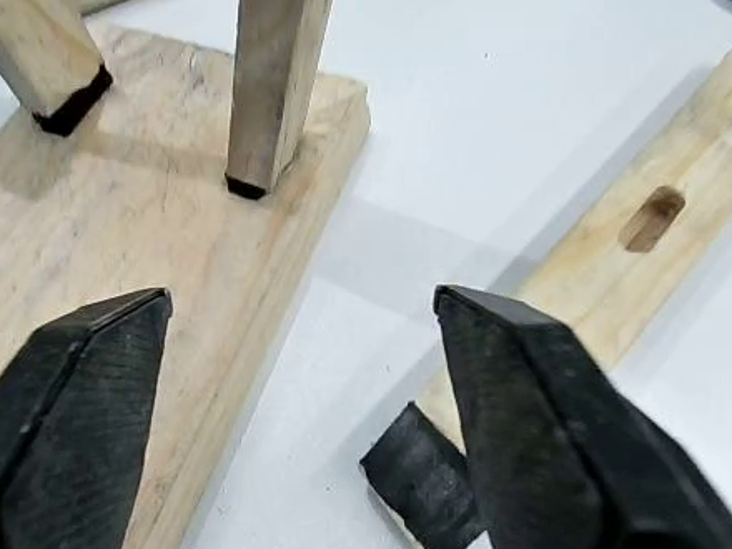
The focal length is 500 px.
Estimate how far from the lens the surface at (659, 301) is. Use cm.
About 16.6 centimeters

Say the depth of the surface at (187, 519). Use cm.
About 14.5 centimeters

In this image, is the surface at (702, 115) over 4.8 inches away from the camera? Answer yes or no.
Yes

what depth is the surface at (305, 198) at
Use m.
About 0.175 meters

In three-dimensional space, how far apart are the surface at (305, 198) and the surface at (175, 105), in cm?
About 6.9 centimeters

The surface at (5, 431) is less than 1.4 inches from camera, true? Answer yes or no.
No

